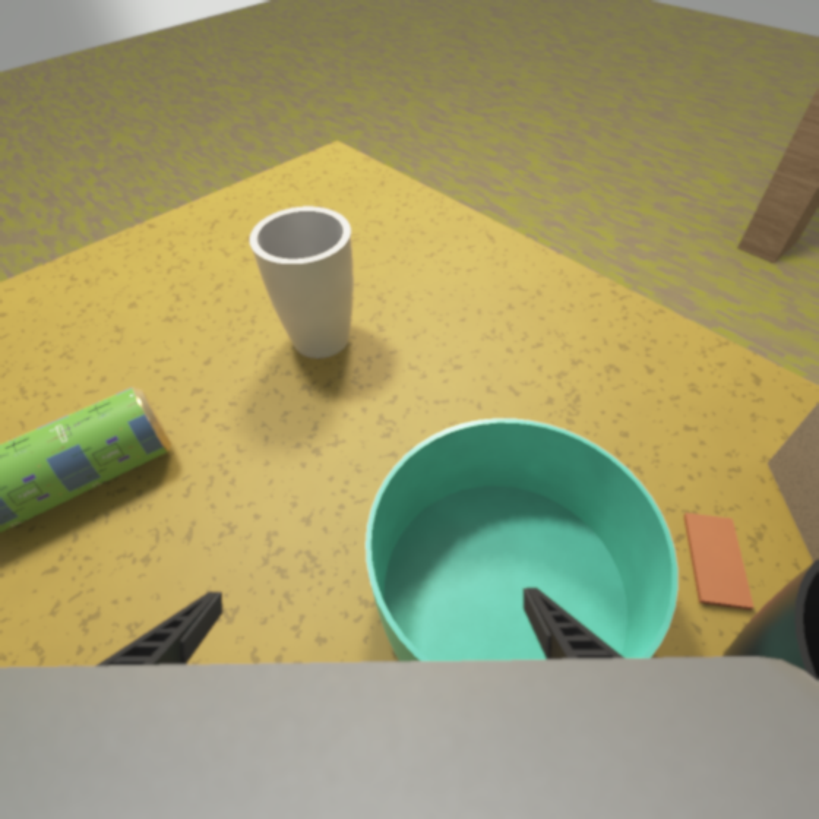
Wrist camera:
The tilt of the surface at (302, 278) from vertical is 2 degrees.
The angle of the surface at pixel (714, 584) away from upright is 90 degrees.
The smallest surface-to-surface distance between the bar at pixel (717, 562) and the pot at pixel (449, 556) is 4.1 centimeters.
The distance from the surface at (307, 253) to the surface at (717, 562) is 38.0 centimeters.
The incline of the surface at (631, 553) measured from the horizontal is 87 degrees.
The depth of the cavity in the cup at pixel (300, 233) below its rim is 10.0 centimeters.
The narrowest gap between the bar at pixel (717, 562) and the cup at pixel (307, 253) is 29.3 centimeters.
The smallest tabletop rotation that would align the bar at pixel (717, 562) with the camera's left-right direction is 81 degrees.
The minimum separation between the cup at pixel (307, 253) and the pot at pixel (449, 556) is 15.5 centimeters.
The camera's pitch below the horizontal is 50 degrees.
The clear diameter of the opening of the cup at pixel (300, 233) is 6.5 centimeters.
